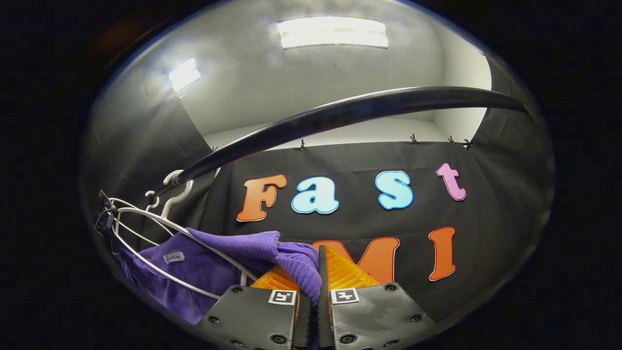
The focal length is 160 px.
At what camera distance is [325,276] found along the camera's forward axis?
0.077 m

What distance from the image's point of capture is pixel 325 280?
7.3cm

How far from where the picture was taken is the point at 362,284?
0.215 ft

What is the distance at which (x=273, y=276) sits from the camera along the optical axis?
7.9 cm

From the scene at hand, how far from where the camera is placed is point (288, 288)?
6.8cm

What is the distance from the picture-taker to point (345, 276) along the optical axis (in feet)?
0.251
